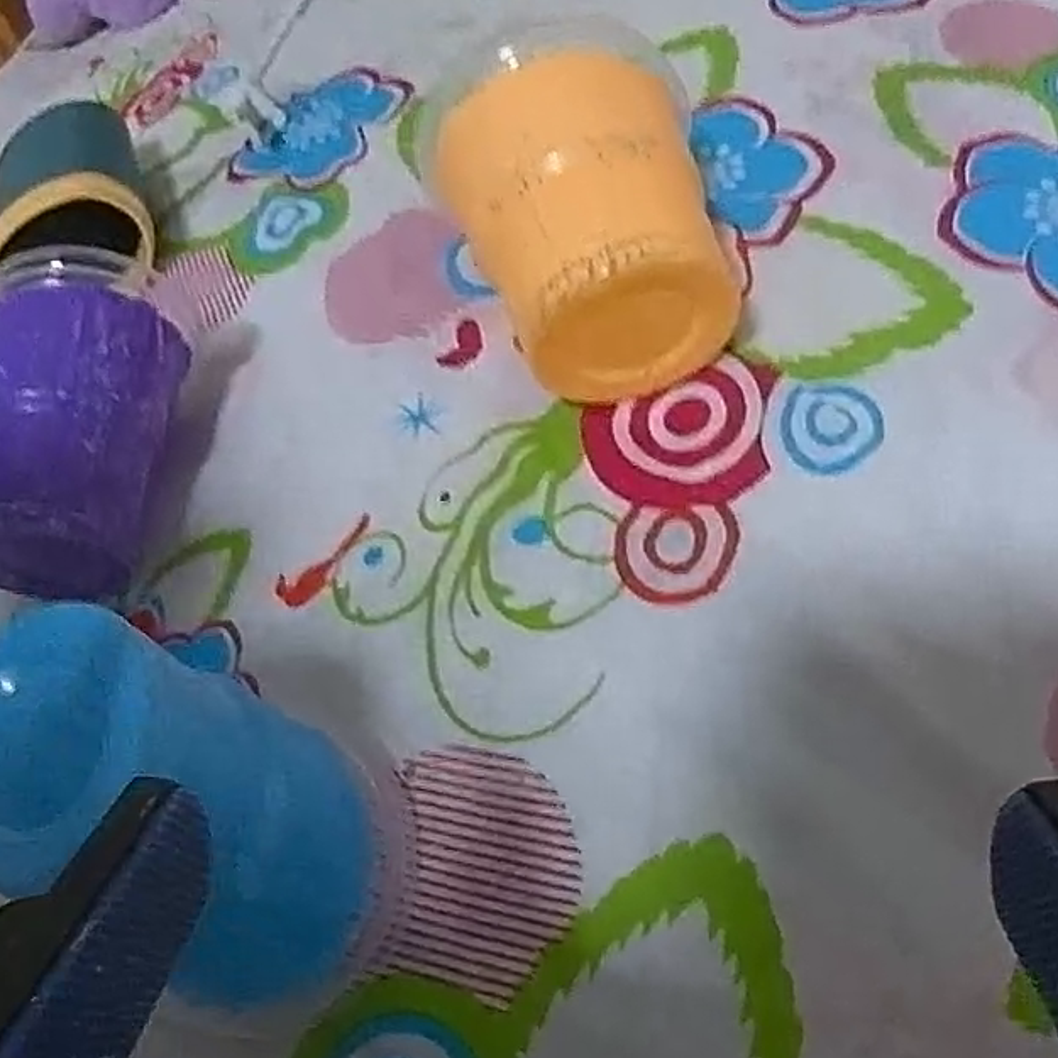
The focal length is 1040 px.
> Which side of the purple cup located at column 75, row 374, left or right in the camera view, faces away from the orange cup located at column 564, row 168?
left
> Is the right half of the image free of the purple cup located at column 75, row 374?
yes
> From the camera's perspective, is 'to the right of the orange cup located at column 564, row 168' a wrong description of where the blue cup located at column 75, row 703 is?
yes
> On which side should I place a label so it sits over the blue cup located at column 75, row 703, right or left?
left
